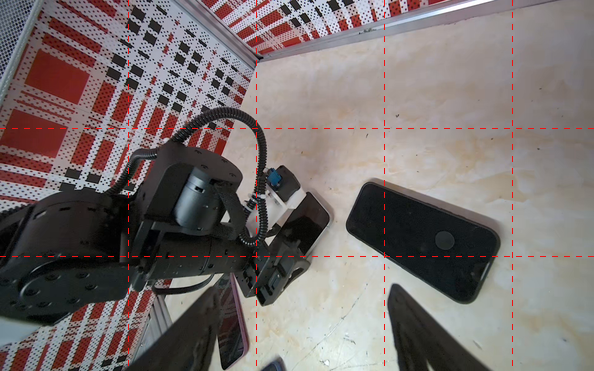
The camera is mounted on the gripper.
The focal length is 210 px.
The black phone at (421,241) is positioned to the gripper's right.
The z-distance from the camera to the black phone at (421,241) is 22.9cm.
